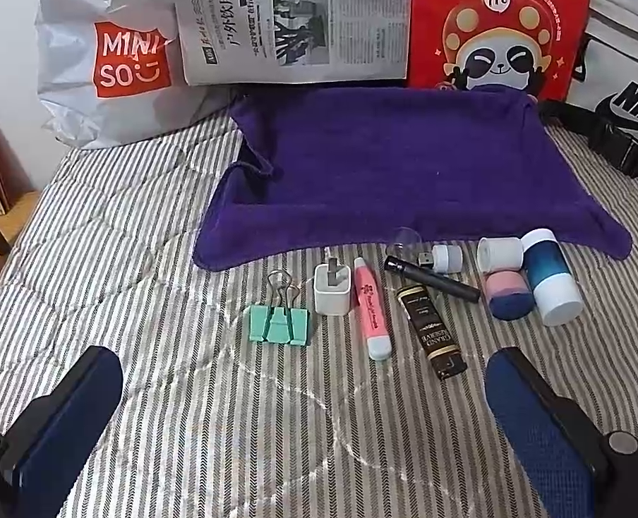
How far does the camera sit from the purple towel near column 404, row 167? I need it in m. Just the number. 0.427
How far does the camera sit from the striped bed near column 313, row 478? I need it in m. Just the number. 0.240
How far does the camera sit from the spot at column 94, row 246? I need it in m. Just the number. 0.372
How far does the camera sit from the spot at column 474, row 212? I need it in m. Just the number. 0.339
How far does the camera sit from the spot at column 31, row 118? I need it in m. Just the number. 0.593
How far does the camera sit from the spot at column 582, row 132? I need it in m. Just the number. 0.475
